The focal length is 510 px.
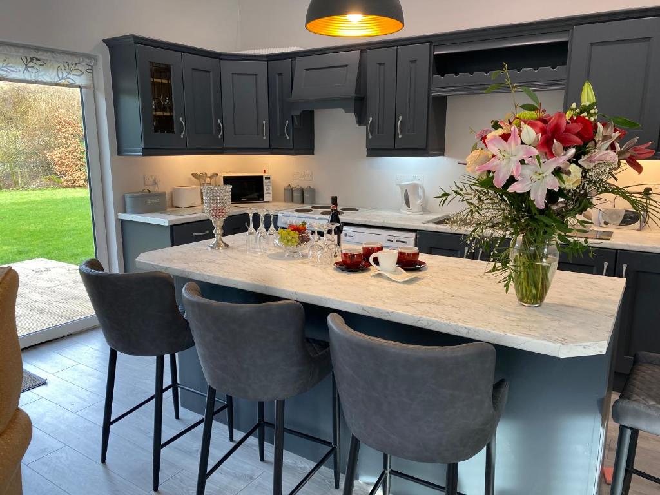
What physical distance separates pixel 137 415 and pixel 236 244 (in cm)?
115

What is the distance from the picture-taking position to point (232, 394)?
75.5 inches

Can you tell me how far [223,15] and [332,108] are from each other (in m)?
1.67

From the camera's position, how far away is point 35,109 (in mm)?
3895

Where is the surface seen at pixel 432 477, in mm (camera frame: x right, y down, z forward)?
(426, 955, 2107)

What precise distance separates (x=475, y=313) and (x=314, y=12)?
59.3 inches

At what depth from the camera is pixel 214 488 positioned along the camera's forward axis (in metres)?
2.33

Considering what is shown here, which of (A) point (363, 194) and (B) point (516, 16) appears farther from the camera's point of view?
(A) point (363, 194)

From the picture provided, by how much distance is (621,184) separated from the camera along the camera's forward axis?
12.2 ft

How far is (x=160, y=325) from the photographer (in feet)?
7.19

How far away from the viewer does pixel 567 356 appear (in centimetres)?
148

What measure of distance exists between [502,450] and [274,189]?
4011mm

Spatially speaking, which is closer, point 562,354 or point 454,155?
point 562,354

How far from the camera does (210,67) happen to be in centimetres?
460

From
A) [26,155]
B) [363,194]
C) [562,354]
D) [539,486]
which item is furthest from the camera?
[363,194]

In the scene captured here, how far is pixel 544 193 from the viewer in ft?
4.91

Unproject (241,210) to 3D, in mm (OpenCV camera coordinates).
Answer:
(-803, -336, 4605)

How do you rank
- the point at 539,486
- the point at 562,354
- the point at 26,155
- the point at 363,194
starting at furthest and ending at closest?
the point at 363,194 → the point at 26,155 → the point at 539,486 → the point at 562,354

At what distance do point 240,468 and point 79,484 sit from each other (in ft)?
2.41

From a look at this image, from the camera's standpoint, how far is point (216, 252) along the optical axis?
269cm

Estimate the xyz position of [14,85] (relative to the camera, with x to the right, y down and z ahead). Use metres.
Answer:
(-2.32, -1.19, 3.73)

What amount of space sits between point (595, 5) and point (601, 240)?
1744 mm
